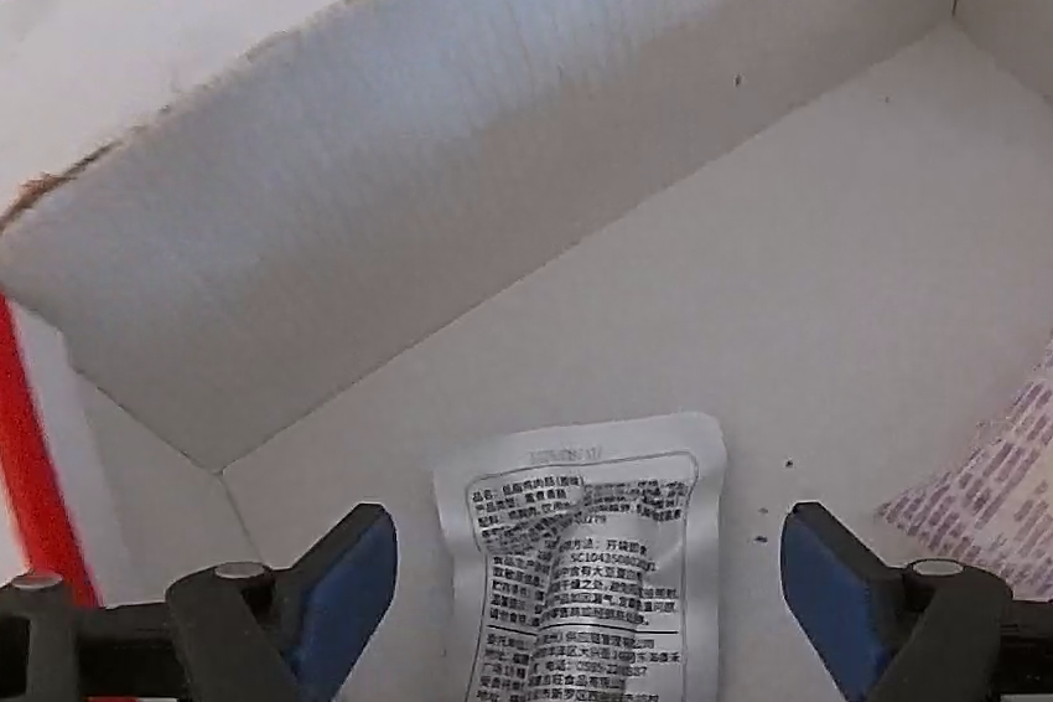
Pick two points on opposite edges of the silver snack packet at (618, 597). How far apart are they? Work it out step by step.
Real span ≈ 6.0 cm
Opposite edges: (454, 598), (719, 597)
Apparent span = √((719 − 454)² + (598 − 597)²) = 265 px
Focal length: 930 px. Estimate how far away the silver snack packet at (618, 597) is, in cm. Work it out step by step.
Distance from the camera = focal length × real span ÷ apparent span = 930 × 6.0 ÷ 265 = 21.1 cm
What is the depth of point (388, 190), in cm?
20.3
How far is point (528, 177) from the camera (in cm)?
22.8
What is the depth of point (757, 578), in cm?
20.9
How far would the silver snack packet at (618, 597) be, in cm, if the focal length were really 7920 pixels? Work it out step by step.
Distance from the camera = focal length × real span ÷ apparent span = 7920 × 6.0 ÷ 265 = 179.3 cm
